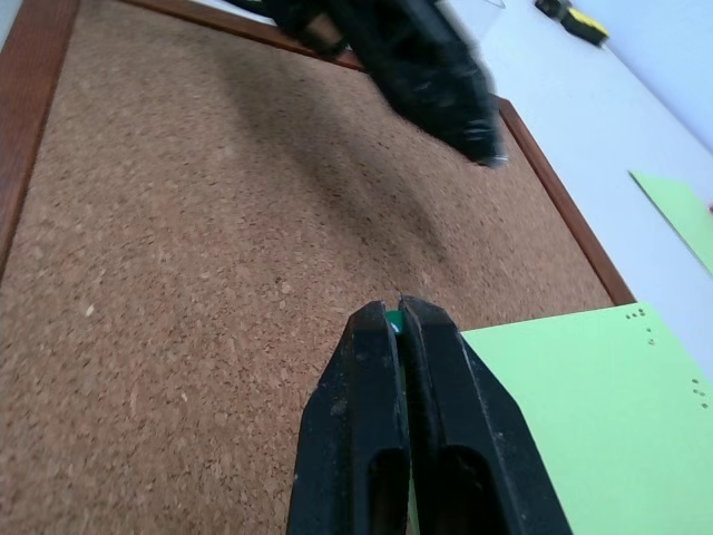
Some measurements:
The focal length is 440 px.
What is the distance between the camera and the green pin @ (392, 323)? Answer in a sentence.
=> From the viewpoint of this photo, the green pin @ (392, 323) is 3.5 in away.
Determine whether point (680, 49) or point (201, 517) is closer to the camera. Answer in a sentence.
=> Between point (680, 49) and point (201, 517), the one closer to the camera is point (201, 517).
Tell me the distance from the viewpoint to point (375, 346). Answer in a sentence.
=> The distance from the camera to point (375, 346) comes out to 3.0 in.
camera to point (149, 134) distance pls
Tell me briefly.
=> Point (149, 134) has a depth from the camera of 6.5 in.
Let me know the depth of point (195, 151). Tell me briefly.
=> The image puts point (195, 151) at a depth of 6.7 in.
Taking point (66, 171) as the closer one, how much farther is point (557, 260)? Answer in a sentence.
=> Point (557, 260) is more remote from the camera than point (66, 171) by 3.6 in.
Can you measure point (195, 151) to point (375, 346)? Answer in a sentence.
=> The segment joining point (195, 151) and point (375, 346) has a length of 5.0 in.
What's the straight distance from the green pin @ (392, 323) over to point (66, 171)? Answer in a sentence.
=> The straight-line distance between the green pin @ (392, 323) and point (66, 171) is 4.8 in.
